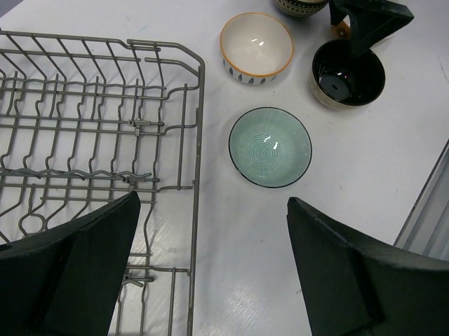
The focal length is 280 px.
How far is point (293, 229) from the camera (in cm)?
13.6
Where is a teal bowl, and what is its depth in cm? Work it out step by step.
Location: (270, 147)
Edges: (229, 147), (311, 147)
Apparent size = 311 - 229 = 82 px
Physical size: about 11.2 cm
Distance = focal length * physical size / apparent size = 280 * 11.2 / 82 = 38.2 cm
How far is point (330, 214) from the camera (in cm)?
40.8
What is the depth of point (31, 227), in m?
0.360
